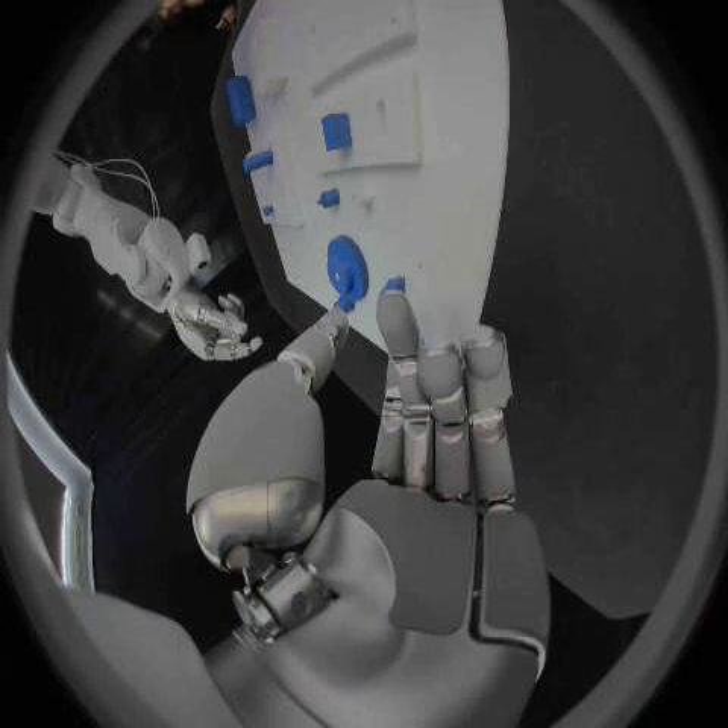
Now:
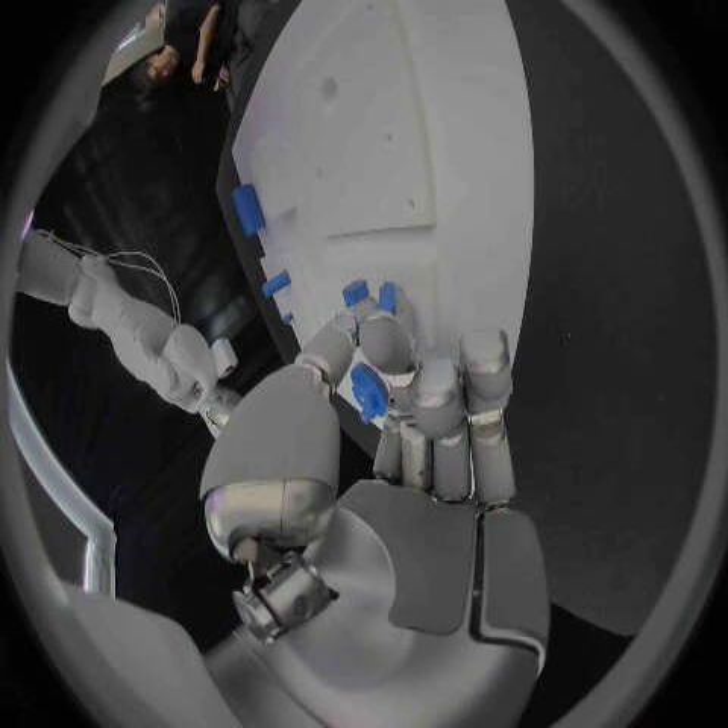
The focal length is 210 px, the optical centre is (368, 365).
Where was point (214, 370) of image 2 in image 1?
[187, 266]
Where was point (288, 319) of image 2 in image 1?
[267, 212]
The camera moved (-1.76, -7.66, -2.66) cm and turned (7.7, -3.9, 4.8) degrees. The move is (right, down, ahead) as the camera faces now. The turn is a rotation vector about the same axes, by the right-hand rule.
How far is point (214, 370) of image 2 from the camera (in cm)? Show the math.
In image 1: (187, 266)
Lens distortion: too large to triangulate
Depth ≈ 29.3 cm
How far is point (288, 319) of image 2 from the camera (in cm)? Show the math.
In image 1: (267, 212)
Lens distortion: too large to triangulate
Depth ≈ 31.6 cm
